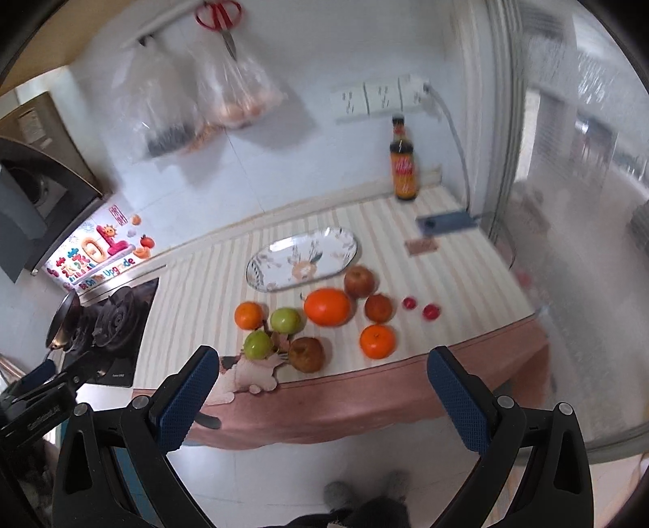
**Question:** Which side of the phone would you tap to send it away from the middle of the picture, left or right?
(1) left
(2) right
**Answer:** 1

**Question:** Which direction, left or right, would a camera pan that heads away from the phone?
(1) right
(2) left
**Answer:** 2

**Question:** To hold on to the reddish fruit at (431, 312) for as long as possible while panning, which way should the camera go, left or right?
(1) right
(2) left
**Answer:** 1

**Question:** After turning the picture upside down, would the reddish fruit at (431, 312) end up nearer the bottom edge than the phone?
(1) no
(2) yes
**Answer:** 1

